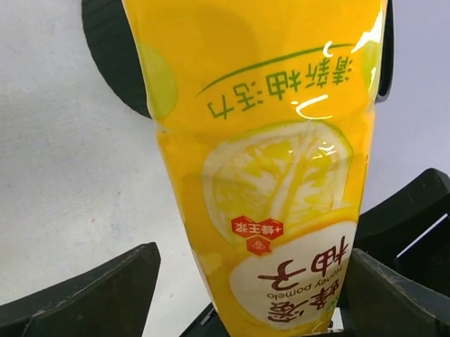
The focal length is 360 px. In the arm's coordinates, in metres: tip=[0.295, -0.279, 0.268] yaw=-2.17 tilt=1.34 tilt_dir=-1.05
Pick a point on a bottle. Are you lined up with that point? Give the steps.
Bottle: pixel (261, 80)
Going straight down, the gripper lands: left of the image
Gap right in the image ~ -0.068 m (measured parallel to the ground, though from here the point appears right of the landing spot)
Gap up in the image ~ 0.032 m
Image right, in the arm's axes = (cos(yaw), sin(yaw)) = (cos(-2.17), sin(-2.17)) = (-0.564, -0.826)
Image up, in the arm's axes = (-sin(yaw), cos(yaw)) = (0.826, -0.564)
Move = gap right * image right + gap up * image up = -0.068 * (-0.564, -0.826) + 0.032 * (0.826, -0.564) = (0.065, 0.038) m
Target = tip + move = (0.295, -0.279) + (0.065, 0.038) = (0.360, -0.241) m
Distance to move = sqrt(0.065**2 + 0.038**2) = 0.075 m
Lined up (within 0.02 m)? 0.075 >= 0.02, so no
